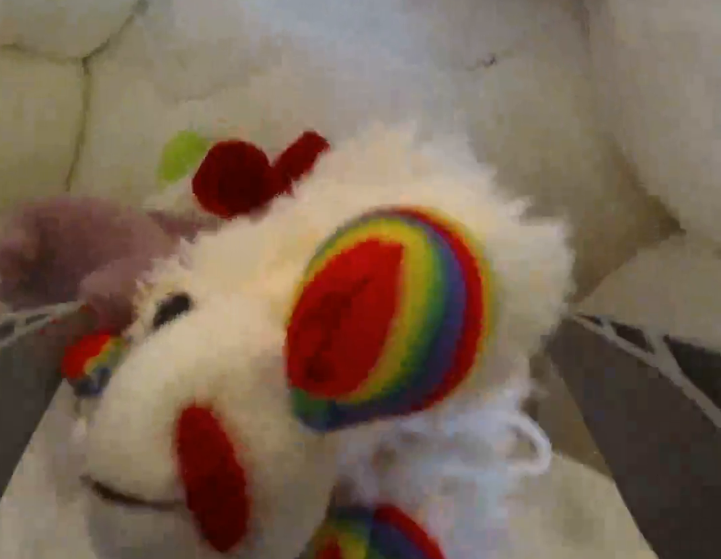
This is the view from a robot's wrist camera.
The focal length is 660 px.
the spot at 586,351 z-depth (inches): 4.0
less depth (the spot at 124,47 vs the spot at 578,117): spot at 578,117
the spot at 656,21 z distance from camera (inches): 6.7
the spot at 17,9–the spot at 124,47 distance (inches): 2.6
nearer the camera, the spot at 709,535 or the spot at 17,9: spot at 709,535
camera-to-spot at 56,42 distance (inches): 12.5
